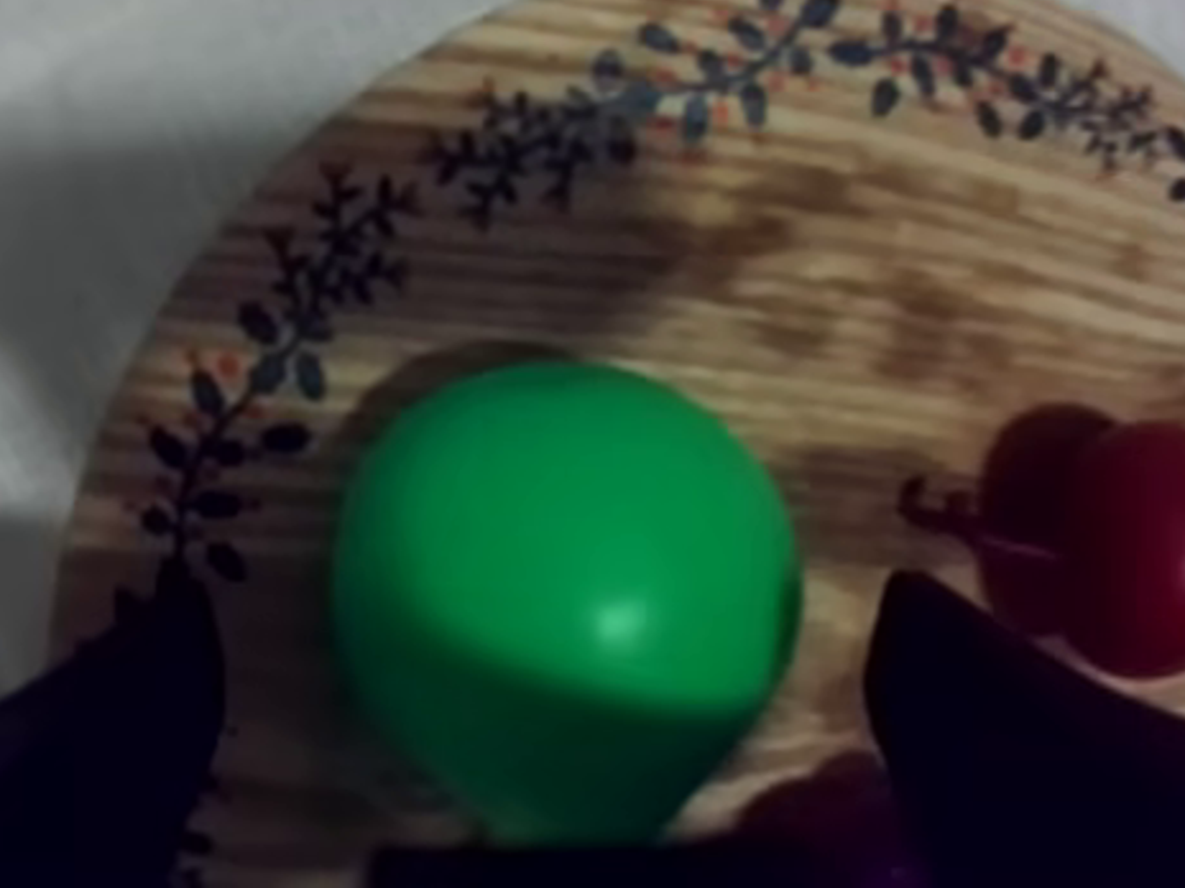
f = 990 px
gripper aperture needed for the pear (cm)? Roughly is fine. Write numbers in words. Six centimetres.
Who's farther from the camera here, the red fruit or the pear? The red fruit.
